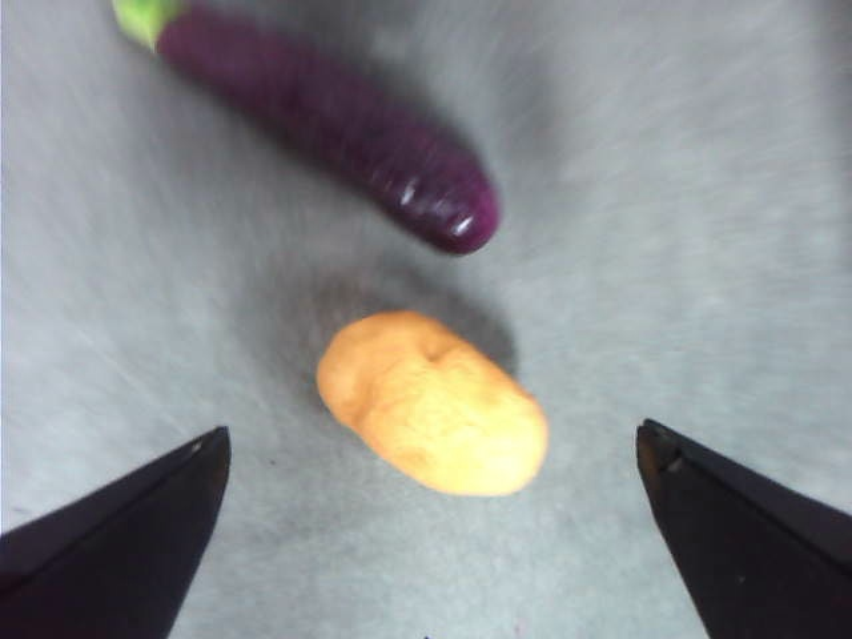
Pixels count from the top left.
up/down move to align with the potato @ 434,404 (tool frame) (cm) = 3.1 down
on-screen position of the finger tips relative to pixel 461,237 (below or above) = below
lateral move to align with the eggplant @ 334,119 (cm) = 3.8 left
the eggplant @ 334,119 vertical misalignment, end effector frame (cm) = 6.3 up
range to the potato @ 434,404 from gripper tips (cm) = 8.1
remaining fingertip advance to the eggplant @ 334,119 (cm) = 12.2
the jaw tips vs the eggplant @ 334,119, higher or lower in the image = lower
